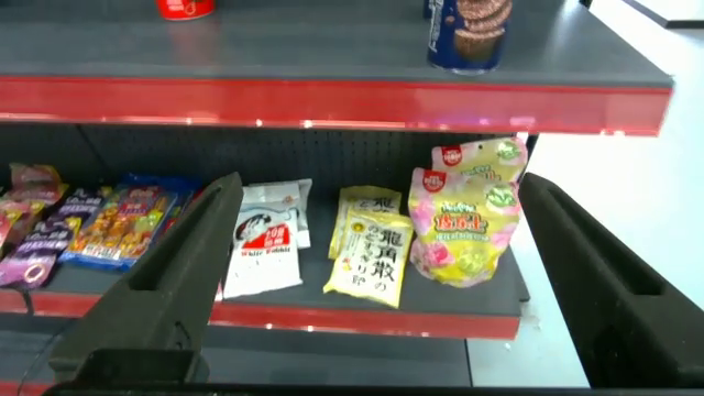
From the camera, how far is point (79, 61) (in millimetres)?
362

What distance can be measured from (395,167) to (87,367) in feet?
2.446

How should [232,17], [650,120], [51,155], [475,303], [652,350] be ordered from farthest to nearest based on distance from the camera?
[51,155], [475,303], [232,17], [650,120], [652,350]

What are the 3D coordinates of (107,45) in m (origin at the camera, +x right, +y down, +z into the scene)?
(-0.269, -0.171, 0.396)

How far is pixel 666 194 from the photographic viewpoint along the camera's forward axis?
5.120 ft

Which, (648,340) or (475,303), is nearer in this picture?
(648,340)

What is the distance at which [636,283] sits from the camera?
8.1cm

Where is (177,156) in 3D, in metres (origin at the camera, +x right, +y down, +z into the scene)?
(-0.386, -0.096, 0.800)

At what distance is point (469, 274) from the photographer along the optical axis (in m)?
0.625

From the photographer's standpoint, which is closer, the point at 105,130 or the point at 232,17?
the point at 232,17

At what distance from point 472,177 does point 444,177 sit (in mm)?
42

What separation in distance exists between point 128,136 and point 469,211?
70.9cm

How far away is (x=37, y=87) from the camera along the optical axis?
1.126ft

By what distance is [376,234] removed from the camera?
698 millimetres

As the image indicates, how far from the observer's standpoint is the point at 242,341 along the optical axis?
1006 millimetres

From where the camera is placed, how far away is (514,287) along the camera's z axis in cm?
65.2

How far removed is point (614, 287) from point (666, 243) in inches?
69.79

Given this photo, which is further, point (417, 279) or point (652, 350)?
point (417, 279)

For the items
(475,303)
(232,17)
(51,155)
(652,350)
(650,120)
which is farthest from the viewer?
(51,155)

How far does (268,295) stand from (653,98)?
1.906ft

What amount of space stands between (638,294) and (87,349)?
0.111 meters

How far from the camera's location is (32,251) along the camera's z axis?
2.315ft

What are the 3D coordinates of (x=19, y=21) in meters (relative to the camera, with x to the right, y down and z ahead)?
(-0.442, -0.238, 0.480)
